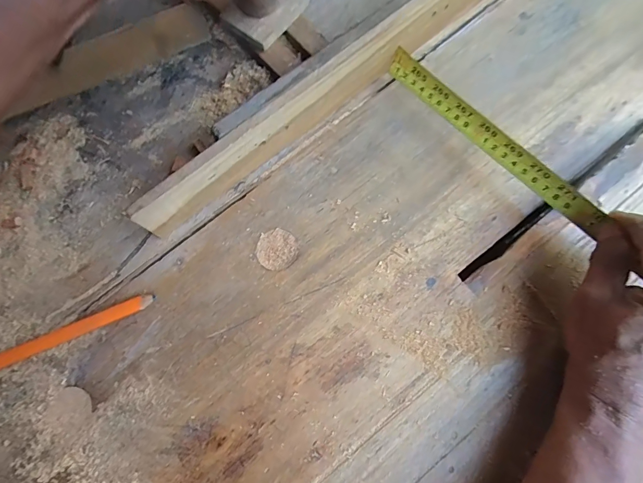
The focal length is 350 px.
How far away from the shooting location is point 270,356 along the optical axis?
0.882 feet

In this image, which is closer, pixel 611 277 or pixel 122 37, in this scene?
pixel 611 277

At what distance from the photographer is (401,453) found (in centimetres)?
25.1

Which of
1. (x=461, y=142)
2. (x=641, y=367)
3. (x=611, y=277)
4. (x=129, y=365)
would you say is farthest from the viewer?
(x=461, y=142)

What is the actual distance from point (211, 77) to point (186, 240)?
0.156 meters

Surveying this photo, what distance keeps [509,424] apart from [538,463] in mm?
29

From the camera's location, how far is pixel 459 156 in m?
0.301

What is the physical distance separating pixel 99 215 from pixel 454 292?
0.993 feet

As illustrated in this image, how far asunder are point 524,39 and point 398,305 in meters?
0.278

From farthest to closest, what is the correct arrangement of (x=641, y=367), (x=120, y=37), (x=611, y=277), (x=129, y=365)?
(x=120, y=37), (x=129, y=365), (x=611, y=277), (x=641, y=367)

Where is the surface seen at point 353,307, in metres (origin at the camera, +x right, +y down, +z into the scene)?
(0.025, 0.052, 0.275)

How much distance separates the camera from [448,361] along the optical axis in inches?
10.38

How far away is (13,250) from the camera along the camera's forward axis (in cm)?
29.7

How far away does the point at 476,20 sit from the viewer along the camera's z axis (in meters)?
0.335

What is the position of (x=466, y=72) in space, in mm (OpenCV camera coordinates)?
(131, -152, 317)

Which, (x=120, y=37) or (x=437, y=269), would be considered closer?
(x=437, y=269)

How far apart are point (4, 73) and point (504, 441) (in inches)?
14.29

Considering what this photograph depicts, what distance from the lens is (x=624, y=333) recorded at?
7.97 inches

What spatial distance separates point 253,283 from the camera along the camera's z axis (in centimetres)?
28.1

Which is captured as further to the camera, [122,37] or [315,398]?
[122,37]

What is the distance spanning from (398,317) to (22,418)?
29.5cm

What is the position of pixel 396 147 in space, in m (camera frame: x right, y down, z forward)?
(0.065, -0.081, 0.304)

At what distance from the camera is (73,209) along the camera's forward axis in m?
0.304
